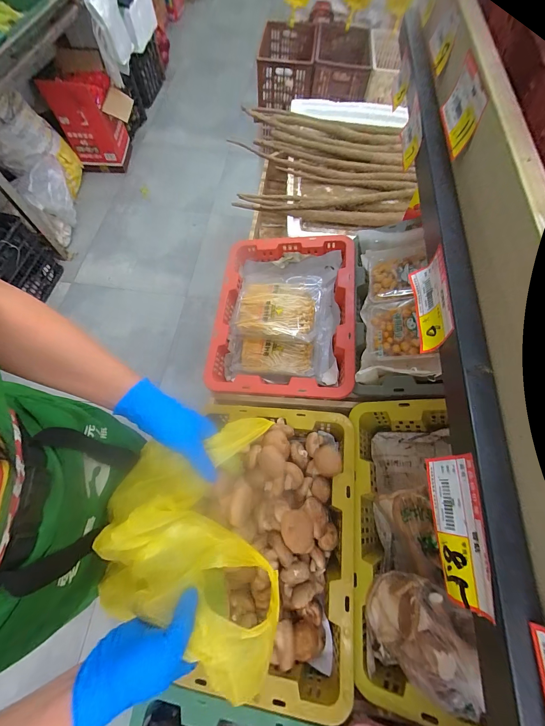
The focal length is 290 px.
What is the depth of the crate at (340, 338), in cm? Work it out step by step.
Edge pixels: (279, 238), (279, 398)
Physical size ≈ 34.8 cm
Apparent size = 398 - 238 = 160 px
Depth = focal length × physical size / apparent size = 290 × 34.8 / 160 = 63.1 cm
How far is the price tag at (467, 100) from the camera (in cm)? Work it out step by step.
Edge pixels: (469, 52), (452, 161)
Physical size ≈ 8.2 cm
Apparent size = √((469 - 452)² + (161 - 52)²) = 110 px
Depth = focal length × physical size / apparent size = 290 × 8.2 / 110 = 21.6 cm
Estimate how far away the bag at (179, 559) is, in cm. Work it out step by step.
Edge pixels: (228, 423), (241, 706)
Physical size ≈ 36.0 cm
Apparent size = √((241 - 228)² + (706 - 423)²) = 283 px
Depth = focal length × physical size / apparent size = 290 × 36.0 / 283 = 36.9 cm
